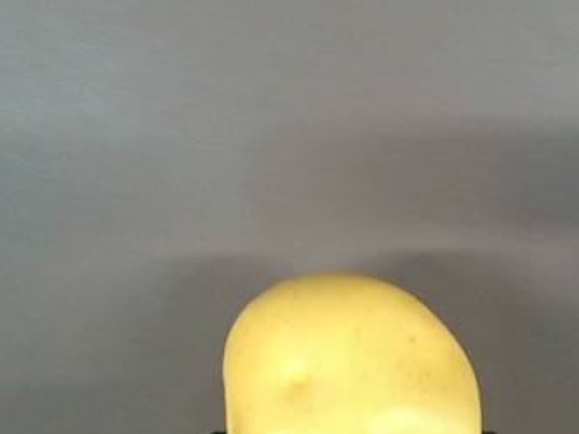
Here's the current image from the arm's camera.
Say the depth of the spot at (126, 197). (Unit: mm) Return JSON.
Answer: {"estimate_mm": 199}
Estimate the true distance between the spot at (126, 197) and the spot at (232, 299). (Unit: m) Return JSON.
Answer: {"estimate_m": 0.041}
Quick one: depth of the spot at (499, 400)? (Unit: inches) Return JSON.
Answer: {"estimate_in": 7.7}
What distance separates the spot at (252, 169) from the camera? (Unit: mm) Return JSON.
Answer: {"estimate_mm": 195}
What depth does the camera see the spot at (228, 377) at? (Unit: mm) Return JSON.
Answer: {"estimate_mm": 140}
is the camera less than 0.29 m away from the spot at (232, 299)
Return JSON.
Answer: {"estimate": true}
